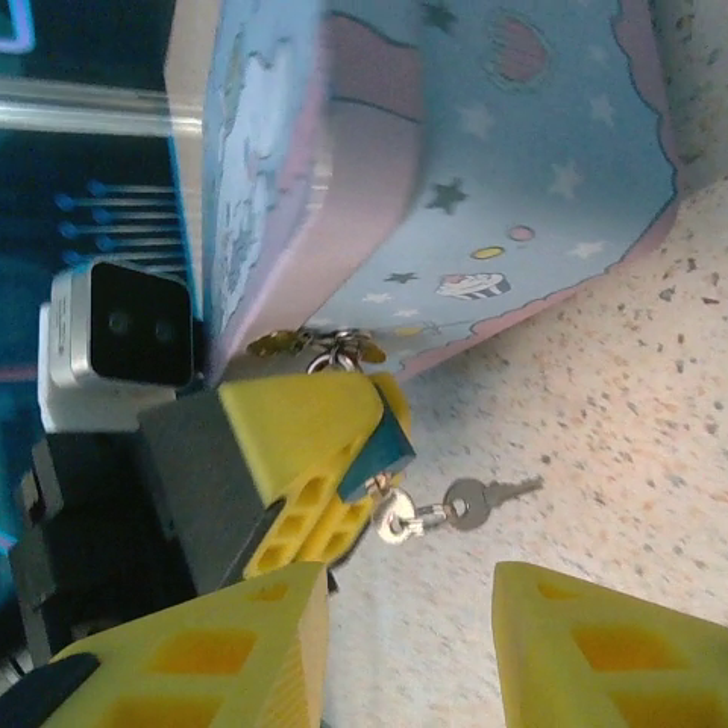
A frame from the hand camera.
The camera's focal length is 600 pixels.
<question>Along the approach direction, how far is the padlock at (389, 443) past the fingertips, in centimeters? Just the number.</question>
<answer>6.3</answer>
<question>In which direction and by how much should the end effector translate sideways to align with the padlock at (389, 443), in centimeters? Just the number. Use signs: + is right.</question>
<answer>-0.5</answer>
